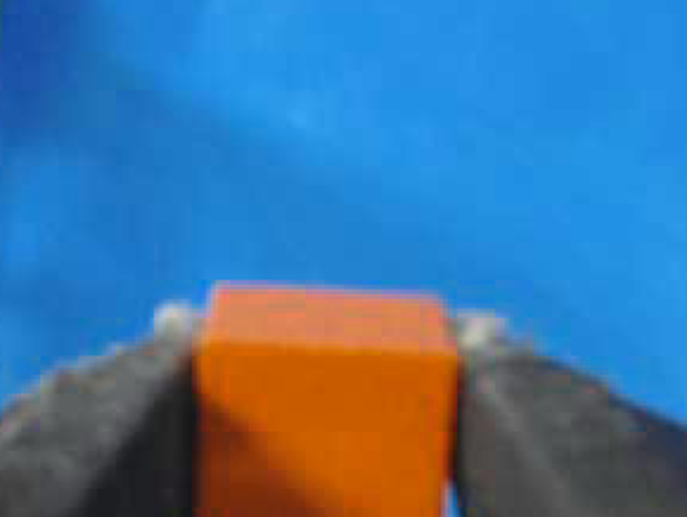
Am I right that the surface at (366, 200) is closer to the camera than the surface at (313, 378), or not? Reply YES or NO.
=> NO
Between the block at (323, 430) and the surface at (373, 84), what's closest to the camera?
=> I'd say the block at (323, 430).
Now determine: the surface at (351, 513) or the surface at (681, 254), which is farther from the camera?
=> The surface at (681, 254) is further.
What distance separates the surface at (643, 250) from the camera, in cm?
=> 37.1cm or so.
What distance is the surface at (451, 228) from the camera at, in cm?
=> The depth is 37.8cm.
